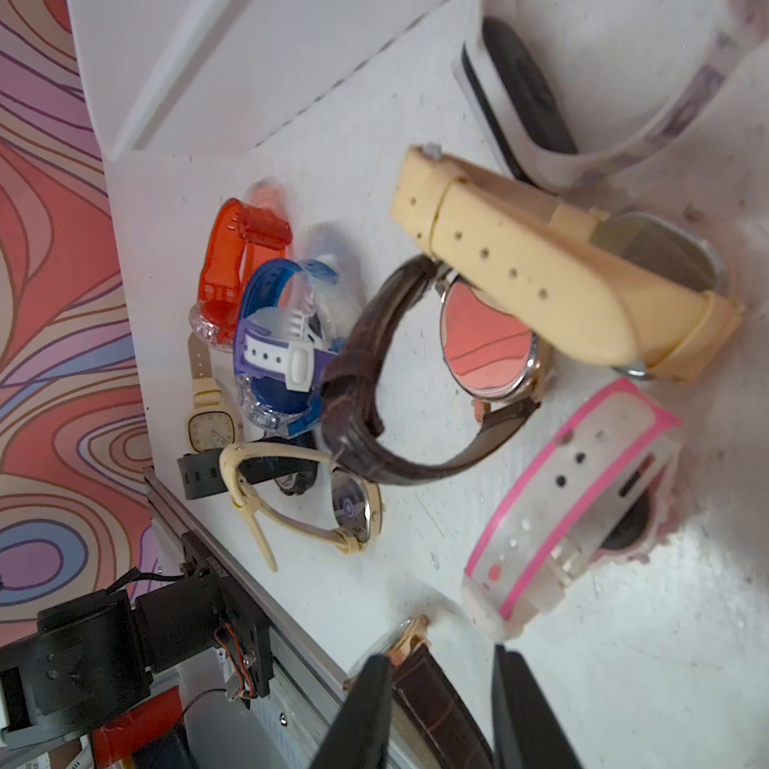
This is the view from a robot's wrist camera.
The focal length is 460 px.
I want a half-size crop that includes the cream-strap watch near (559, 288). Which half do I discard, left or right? left
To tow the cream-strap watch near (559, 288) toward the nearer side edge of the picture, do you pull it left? no
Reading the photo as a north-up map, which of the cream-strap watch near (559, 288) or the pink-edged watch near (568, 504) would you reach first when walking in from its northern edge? the cream-strap watch
